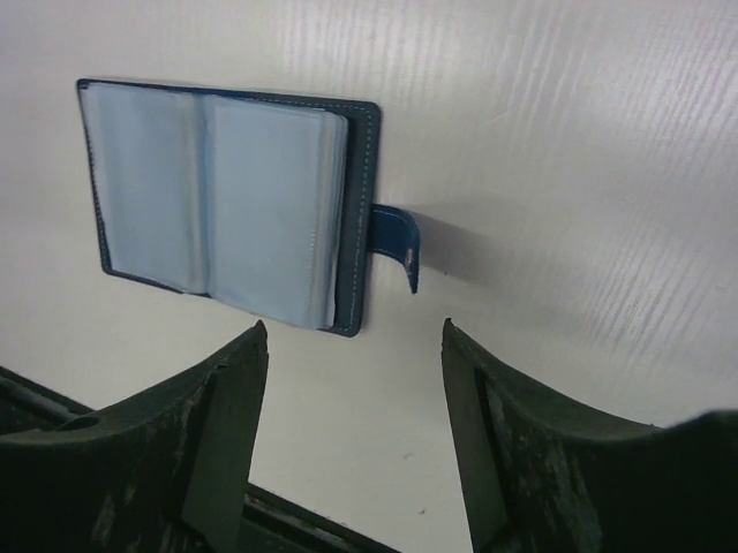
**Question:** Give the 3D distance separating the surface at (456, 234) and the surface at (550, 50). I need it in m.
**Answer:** 0.074 m

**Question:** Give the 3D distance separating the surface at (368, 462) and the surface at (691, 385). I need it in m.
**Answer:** 0.155 m

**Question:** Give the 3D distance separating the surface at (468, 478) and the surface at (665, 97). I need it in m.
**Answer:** 0.139 m

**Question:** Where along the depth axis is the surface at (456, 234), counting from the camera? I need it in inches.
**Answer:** 7.4 in

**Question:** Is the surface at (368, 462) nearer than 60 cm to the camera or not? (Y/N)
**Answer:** Y

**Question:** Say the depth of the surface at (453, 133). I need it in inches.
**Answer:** 6.9 in

